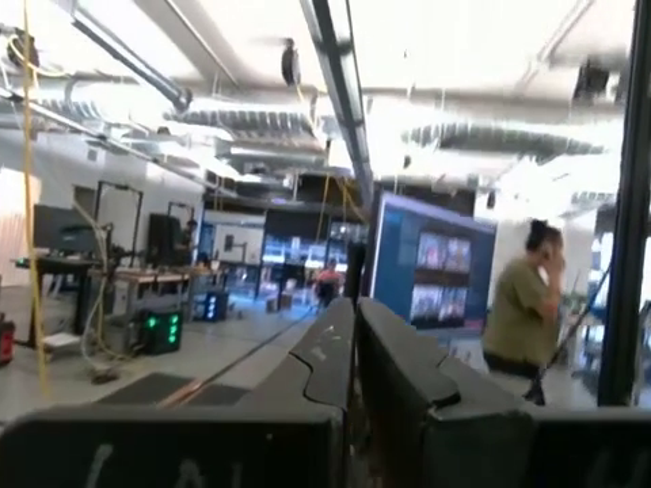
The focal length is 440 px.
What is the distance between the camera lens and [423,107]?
14.504 ft

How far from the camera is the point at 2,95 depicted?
4.748 m

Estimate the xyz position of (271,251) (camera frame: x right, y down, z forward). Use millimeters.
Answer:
(-788, 110, 6407)

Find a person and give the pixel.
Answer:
(522,317)

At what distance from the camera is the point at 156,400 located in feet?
11.314

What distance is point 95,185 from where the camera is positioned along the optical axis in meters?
5.811

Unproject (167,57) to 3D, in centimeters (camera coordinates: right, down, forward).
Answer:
(-153.4, -180.7, 420.1)

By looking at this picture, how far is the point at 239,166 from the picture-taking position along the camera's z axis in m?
6.366

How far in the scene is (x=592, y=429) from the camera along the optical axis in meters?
0.034

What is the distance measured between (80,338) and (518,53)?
15.973 feet

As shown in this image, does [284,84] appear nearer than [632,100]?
No

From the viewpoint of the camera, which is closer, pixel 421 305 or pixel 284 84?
pixel 421 305

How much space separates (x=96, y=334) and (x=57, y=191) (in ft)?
7.074

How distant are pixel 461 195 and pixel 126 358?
4.345 meters

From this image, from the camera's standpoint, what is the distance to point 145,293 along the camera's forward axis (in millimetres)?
5100

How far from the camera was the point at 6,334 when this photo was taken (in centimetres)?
367.6

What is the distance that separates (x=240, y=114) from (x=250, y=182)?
1751mm

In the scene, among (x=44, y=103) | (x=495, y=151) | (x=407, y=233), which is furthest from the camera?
(x=44, y=103)
